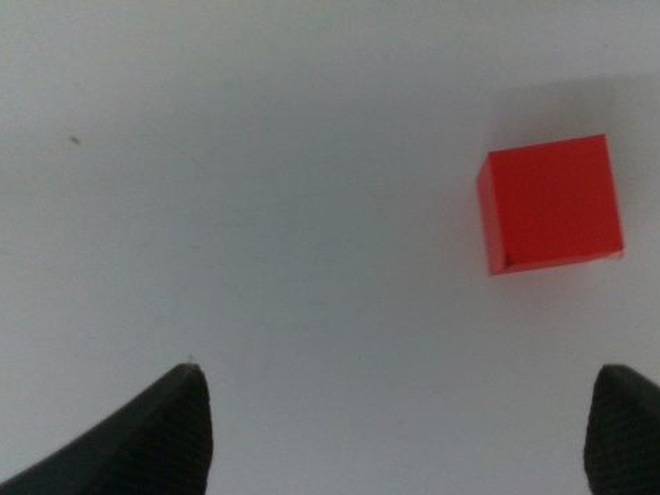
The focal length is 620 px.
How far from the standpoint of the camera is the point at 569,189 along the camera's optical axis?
25.2 centimetres

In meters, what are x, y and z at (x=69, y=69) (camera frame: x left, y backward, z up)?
(0.139, -0.340, 0.095)

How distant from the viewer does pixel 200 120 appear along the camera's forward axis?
0.328 meters

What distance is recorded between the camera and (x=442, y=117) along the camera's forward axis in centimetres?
31.5

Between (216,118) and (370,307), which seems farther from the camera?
(216,118)

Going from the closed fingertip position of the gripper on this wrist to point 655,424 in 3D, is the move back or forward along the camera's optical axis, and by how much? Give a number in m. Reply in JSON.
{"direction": "back", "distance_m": 0.028}

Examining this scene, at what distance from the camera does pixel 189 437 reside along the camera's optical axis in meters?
0.108

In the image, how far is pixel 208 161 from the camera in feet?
1.063

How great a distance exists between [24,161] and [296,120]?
145 millimetres

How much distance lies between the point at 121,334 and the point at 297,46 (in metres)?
0.174

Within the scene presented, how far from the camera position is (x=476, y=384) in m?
0.295

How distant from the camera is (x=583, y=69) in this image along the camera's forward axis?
1.024 ft

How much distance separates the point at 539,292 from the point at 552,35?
133 mm

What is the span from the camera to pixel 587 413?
0.941 feet

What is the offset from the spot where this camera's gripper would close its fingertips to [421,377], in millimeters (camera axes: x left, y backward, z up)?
(-32, -180, -30)

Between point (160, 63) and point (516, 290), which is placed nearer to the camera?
point (516, 290)

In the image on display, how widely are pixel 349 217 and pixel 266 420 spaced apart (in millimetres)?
107

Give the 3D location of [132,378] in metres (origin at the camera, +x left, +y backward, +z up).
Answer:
(0.097, -0.312, -0.065)

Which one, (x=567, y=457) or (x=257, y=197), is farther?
(x=257, y=197)

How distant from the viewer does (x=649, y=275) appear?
292 millimetres

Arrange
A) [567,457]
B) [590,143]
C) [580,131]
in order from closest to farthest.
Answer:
[590,143], [567,457], [580,131]

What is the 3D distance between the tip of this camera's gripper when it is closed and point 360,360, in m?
0.185

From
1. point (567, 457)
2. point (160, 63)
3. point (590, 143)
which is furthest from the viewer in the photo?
point (160, 63)

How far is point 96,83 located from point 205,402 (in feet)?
0.879

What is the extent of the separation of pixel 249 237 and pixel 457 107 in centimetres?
12.5

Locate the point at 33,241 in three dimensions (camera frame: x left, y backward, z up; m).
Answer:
(0.152, -0.327, 0.003)

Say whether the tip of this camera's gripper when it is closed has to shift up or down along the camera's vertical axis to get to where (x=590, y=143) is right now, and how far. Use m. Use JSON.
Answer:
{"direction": "up", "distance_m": 0.076}
